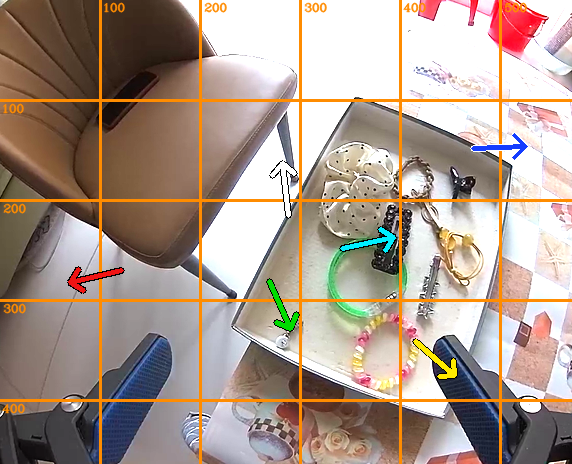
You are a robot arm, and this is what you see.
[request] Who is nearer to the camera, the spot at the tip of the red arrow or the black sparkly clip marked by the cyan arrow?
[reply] black sparkly clip marked by the cyan arrow
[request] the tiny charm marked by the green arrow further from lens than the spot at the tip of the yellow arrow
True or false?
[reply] true
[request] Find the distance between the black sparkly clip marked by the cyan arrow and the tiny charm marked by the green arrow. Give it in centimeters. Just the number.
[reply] 13
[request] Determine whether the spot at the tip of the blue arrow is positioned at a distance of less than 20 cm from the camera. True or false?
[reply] false
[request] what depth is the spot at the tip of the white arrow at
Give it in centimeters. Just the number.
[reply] 104
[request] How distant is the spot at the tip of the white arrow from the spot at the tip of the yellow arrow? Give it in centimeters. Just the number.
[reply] 99
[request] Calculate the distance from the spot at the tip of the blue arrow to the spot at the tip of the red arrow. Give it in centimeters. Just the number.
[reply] 133
